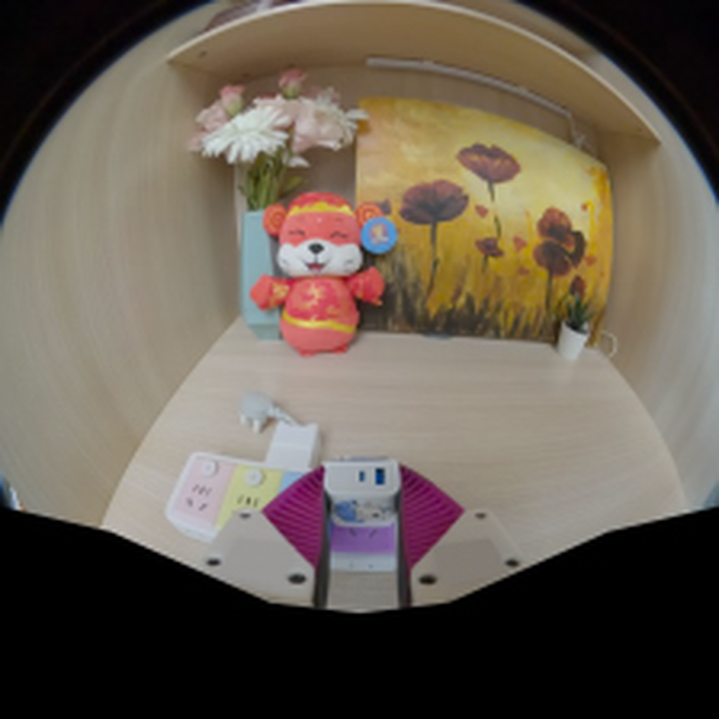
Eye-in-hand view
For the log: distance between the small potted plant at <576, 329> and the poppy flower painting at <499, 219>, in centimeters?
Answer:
23.2
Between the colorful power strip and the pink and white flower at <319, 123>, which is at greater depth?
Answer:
pink and white flower
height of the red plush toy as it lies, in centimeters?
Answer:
20.6
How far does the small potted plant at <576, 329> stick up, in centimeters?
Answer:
11.7
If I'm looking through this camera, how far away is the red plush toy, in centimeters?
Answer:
32.7
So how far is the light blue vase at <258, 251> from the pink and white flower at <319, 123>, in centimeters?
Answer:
20.4
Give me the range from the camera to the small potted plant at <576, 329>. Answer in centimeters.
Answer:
38.1
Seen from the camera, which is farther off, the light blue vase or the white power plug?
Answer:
light blue vase
